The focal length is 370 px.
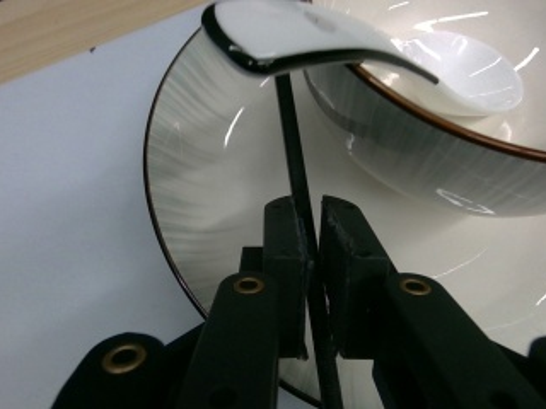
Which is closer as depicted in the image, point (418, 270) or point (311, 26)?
point (311, 26)

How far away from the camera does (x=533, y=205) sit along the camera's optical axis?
0.086m

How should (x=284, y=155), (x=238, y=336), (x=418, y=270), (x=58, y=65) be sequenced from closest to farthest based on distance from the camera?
(x=238, y=336) < (x=418, y=270) < (x=284, y=155) < (x=58, y=65)

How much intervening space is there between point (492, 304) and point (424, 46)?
0.094 metres

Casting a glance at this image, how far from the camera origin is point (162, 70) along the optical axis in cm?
17.6

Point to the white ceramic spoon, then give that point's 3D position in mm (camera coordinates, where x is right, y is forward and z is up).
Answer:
(342, 45), at (12, 65, 28)

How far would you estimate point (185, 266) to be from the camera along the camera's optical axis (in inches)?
4.21

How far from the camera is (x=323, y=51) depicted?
0.203ft

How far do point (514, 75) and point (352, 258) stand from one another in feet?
0.350

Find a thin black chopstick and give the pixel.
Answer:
[296, 144]

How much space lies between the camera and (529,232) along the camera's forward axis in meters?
0.131

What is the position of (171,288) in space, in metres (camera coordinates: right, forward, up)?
(-0.037, 0.135, -0.031)

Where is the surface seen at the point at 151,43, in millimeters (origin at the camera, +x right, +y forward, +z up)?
(-61, 184, 80)

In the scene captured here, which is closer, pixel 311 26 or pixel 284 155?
pixel 311 26

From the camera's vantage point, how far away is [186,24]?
0.188 metres

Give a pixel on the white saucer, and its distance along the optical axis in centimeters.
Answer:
(197, 171), 13.4 centimeters

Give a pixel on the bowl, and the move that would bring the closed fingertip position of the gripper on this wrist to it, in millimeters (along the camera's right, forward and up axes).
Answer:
(514,162), offset (36, -43, 16)

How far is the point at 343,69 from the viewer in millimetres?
78

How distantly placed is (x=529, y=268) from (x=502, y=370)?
9.6 centimetres

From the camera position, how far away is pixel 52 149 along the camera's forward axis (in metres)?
0.161
